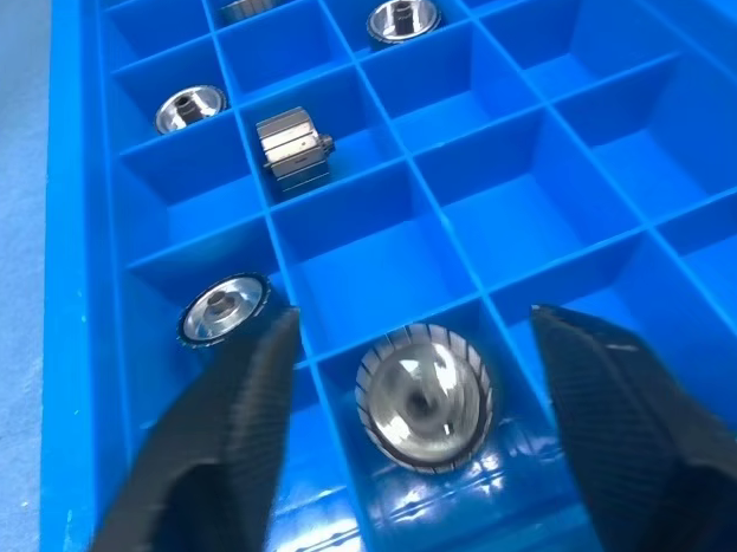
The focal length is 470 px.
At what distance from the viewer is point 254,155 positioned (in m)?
0.171

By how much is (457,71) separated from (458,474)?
160 millimetres

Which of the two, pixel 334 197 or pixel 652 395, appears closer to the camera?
pixel 652 395

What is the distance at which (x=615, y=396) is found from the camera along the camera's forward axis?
0.070 metres

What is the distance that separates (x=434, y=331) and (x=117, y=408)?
88 millimetres

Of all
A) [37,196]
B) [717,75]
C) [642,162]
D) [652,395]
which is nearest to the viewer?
[652,395]

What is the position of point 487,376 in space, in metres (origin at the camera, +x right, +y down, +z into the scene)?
(0.032, 0.027, 0.122)

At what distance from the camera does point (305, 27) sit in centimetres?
21.5

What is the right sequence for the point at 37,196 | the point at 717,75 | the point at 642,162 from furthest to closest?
the point at 37,196
the point at 642,162
the point at 717,75

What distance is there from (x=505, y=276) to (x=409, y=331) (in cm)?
5.0

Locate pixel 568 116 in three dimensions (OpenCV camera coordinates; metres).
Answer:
(0.070, -0.056, 0.163)

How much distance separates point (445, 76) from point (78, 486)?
0.192m

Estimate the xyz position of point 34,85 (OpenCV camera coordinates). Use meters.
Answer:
(-0.215, -0.123, 0.293)

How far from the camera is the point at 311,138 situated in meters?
0.170

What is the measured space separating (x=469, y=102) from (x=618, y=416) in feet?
0.543

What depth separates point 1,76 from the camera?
307 mm

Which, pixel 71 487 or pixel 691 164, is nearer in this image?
pixel 71 487

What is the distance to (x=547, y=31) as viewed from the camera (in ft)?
0.645

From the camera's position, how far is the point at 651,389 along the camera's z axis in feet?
0.217

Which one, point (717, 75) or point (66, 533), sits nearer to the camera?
point (66, 533)

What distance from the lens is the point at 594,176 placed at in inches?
5.61

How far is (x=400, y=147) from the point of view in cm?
15.7

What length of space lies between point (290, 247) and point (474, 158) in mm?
73
